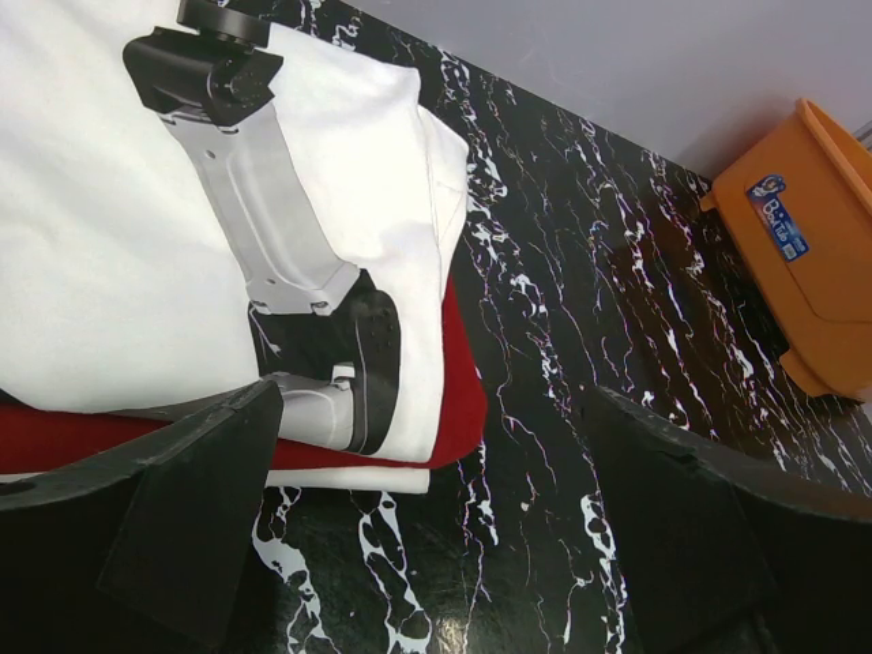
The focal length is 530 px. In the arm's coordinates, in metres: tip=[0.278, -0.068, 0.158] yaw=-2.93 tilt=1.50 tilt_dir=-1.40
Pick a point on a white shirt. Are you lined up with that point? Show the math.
White shirt: at (96, 245)
Going straight down, the gripper lands at: (277, 529)
Gap right in the image ~ -0.100 m
Gap up in the image ~ 0.051 m
Image right, in the arm's axes = (cos(yaw), sin(yaw)) = (cos(-2.93), sin(-2.93)) = (-0.978, -0.210)
Image up, in the arm's axes = (-sin(yaw), cos(yaw)) = (0.210, -0.978)
Move = gap right * image right + gap up * image up = -0.100 * (-0.978, -0.210) + 0.051 * (0.210, -0.978) = (0.109, -0.029) m
Target = tip + move = (0.278, -0.068) + (0.109, -0.029) = (0.387, -0.097) m
Length of the move = sqrt(0.109**2 + (-0.029)**2) = 0.113 m
Lined up (within 0.02 m)? 0.113 >= 0.02, so no
